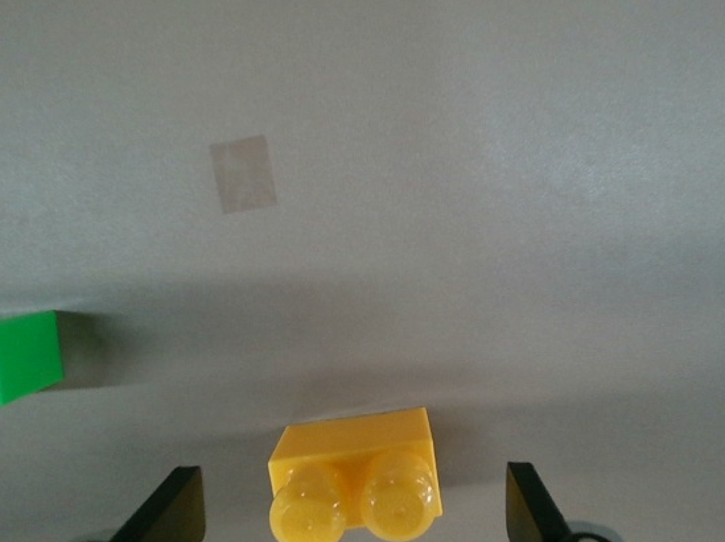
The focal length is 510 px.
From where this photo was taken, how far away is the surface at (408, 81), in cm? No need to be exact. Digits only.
21
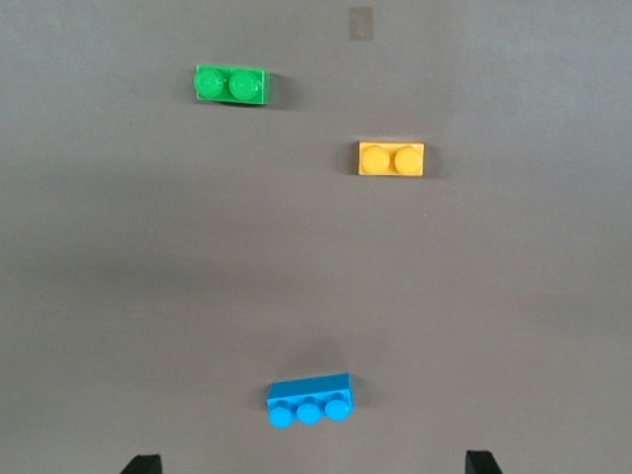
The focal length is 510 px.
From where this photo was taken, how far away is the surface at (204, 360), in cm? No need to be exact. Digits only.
60
